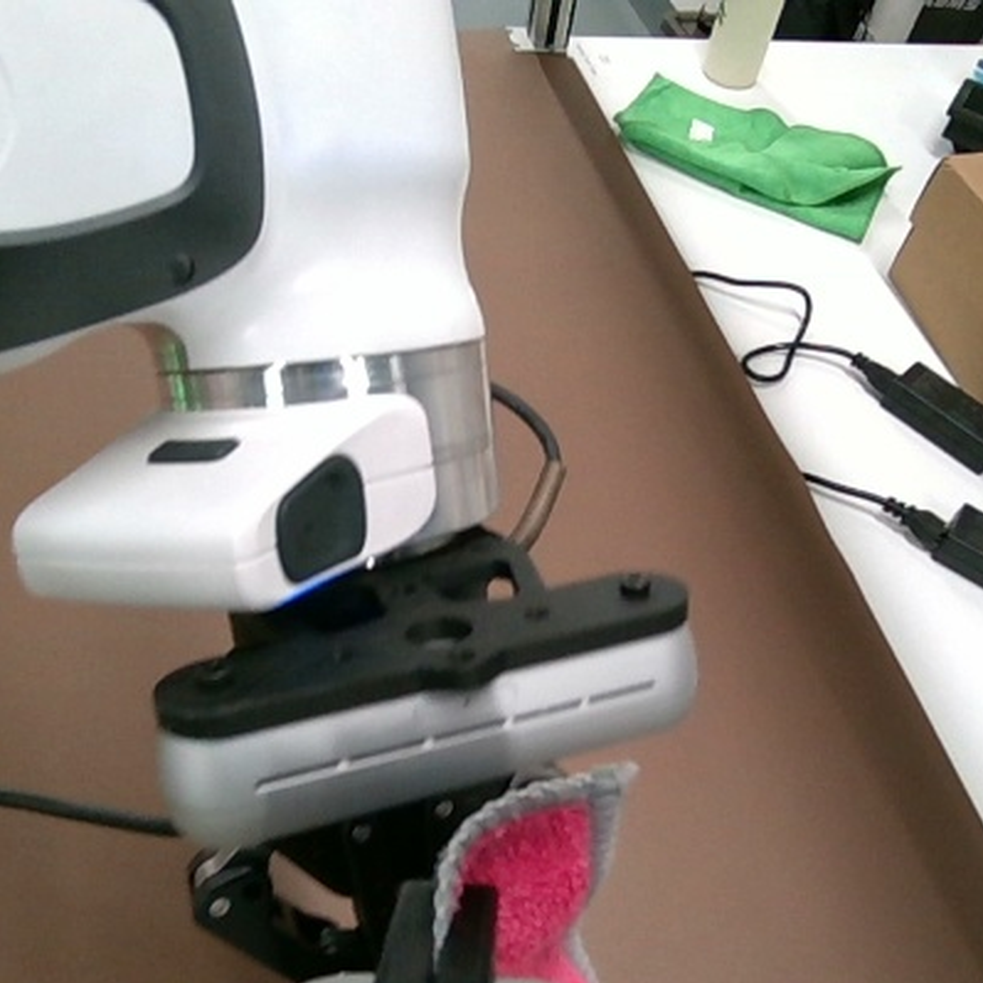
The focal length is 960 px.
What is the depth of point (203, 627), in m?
0.61
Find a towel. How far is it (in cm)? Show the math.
Location: (824, 178)
Edges: (637, 100), (878, 199)
Apparent size = √((878 − 637)² + (199 − 100)²) = 261 px
Actual size ≈ 27.8 cm
Distance from the camera = focal length × actual size ÷ apparent size = 960 × 27.8 ÷ 261 = 102.3 cm
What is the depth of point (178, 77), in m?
0.17
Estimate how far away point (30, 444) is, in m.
0.67
